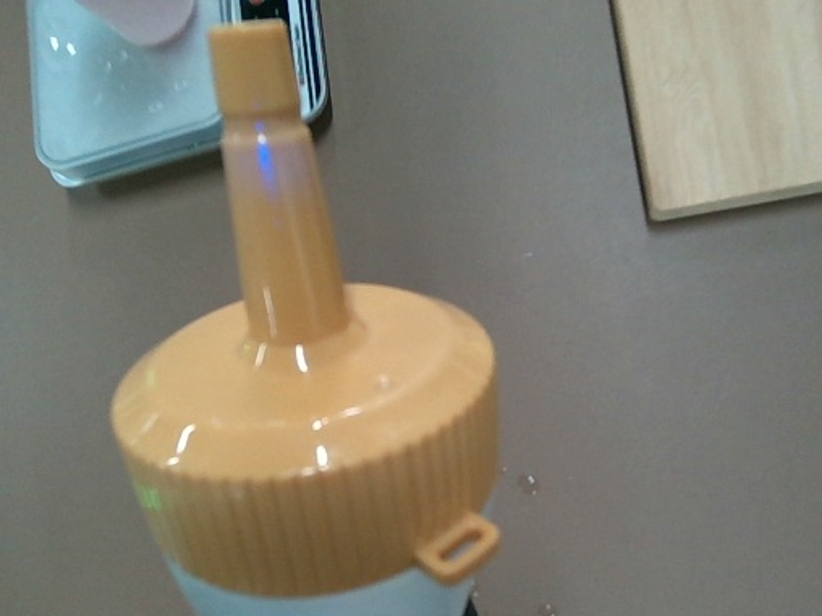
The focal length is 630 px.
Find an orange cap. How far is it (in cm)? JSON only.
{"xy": [309, 432], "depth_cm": 7.1}
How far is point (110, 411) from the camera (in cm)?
42.0
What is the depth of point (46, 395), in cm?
43.3
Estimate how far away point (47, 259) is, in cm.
44.4
